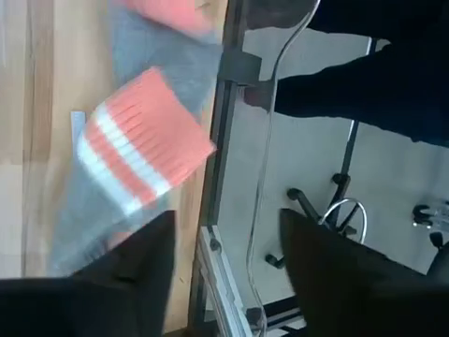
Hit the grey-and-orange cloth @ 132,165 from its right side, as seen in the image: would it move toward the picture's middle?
no
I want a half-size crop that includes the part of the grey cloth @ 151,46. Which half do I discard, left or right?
right
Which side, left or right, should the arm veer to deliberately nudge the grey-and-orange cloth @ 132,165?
left
